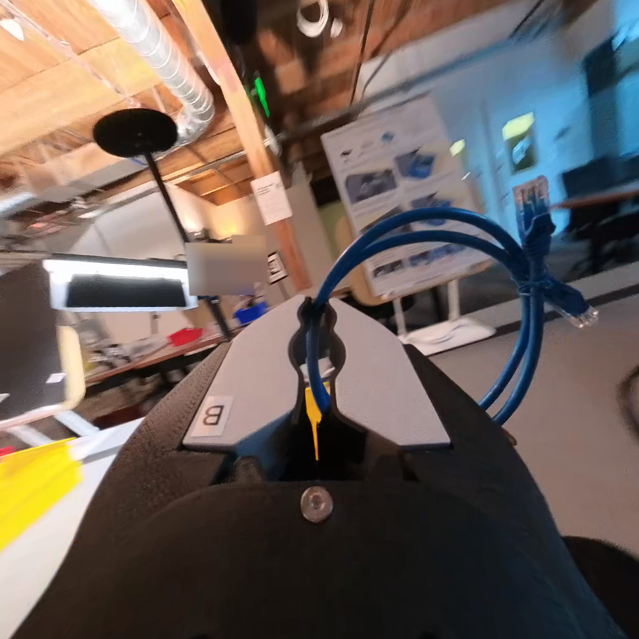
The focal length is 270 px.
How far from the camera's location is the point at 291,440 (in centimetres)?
7.3

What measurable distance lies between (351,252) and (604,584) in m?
0.29

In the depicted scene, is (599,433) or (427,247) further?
(427,247)

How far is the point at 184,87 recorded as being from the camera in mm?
2218

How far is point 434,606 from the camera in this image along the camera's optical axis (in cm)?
3.8

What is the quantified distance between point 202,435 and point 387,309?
6.363ft

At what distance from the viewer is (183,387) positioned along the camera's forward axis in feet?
0.26

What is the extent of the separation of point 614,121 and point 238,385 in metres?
6.37

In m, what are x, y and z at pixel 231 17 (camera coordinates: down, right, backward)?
(-2.386, -0.698, -2.118)

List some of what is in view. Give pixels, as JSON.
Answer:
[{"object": "coiled blue ethernet cord", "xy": [449, 224]}]

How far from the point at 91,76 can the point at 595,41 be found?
6248mm

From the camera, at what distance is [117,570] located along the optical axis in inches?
1.65

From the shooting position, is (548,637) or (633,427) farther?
(633,427)

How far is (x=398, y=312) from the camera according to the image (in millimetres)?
694

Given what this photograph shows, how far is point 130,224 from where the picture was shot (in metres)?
4.63

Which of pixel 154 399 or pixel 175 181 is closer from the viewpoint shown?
pixel 154 399

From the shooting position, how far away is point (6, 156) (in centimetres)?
322.7

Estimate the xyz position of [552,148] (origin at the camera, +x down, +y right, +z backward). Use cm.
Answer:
(-275.2, 374.6, -430.8)
